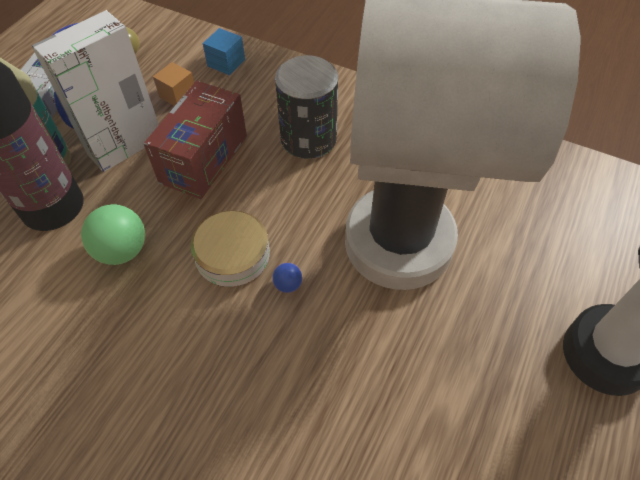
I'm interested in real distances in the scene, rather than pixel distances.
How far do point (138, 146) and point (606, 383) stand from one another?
1.977 feet

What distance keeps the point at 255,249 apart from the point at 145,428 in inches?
8.23

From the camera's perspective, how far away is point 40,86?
758mm

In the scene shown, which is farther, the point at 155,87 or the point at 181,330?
the point at 155,87

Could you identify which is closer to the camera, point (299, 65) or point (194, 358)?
point (194, 358)

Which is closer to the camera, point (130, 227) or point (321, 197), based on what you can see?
point (130, 227)

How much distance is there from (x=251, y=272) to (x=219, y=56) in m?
0.356

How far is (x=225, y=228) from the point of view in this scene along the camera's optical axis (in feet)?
2.062

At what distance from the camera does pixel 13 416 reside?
1.803 feet

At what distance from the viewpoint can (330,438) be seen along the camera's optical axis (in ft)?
1.759

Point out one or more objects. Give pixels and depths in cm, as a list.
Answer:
- can (307, 106): 65.1 cm
- box (100, 87): 63.7 cm

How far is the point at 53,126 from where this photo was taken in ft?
2.250

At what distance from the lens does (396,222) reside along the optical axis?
564 millimetres

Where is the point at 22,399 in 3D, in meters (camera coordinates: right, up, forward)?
(-0.294, -0.158, 0.559)

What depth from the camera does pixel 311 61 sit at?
0.670 metres

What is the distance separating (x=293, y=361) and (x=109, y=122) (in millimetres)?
362

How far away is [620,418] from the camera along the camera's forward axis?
545 mm

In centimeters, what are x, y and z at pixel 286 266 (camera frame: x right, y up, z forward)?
(-3.6, -2.8, 60.4)
